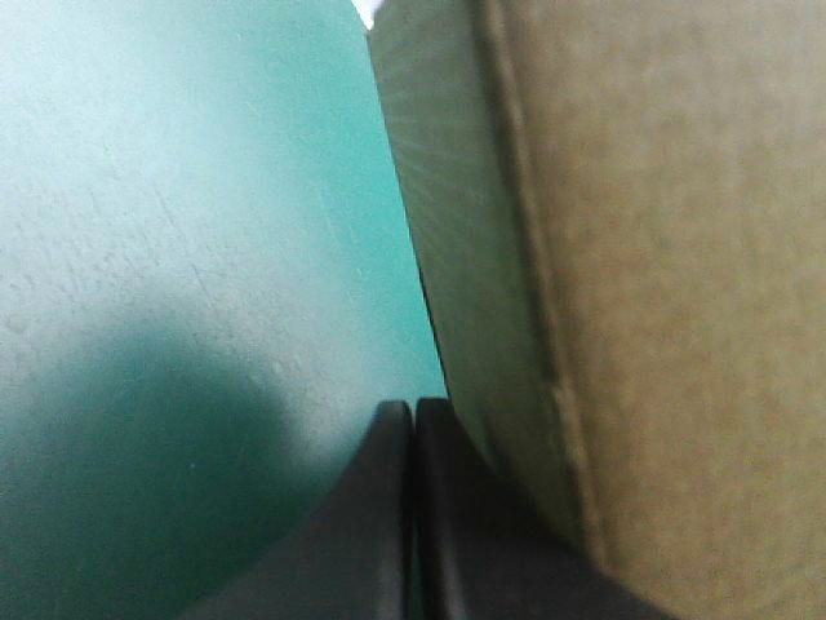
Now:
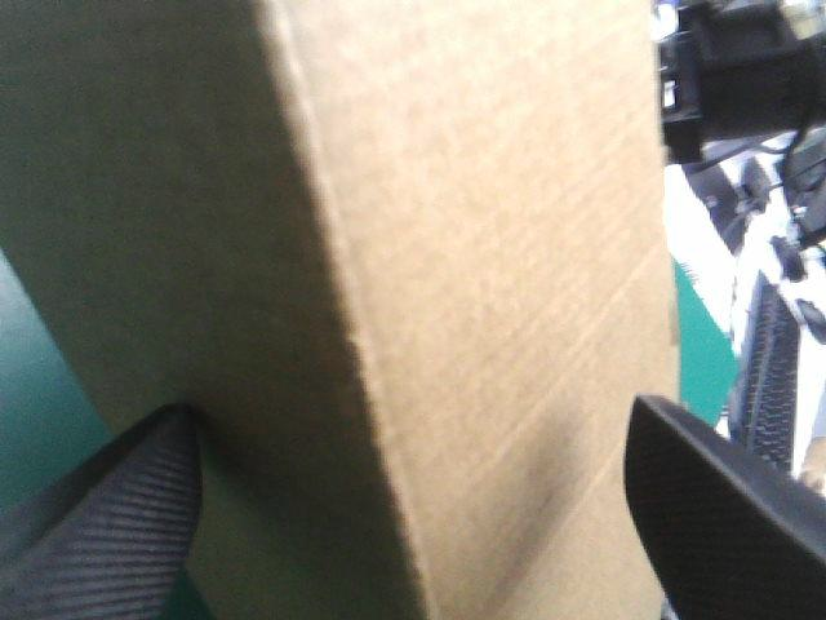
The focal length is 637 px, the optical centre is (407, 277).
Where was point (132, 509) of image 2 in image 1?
on the gripper
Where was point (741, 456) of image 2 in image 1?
on the gripper
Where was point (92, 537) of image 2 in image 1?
on the gripper
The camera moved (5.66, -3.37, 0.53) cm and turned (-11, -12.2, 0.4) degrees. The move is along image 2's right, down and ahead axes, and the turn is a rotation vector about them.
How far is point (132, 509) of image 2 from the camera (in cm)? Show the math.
Same point in image 1: it moves with the camera, so can't triangulate
Depth by eye ≈ 9.4 cm
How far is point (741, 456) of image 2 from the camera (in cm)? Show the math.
Same point in image 1: it moves with the camera, so can't triangulate
Depth by eye ≈ 9.3 cm
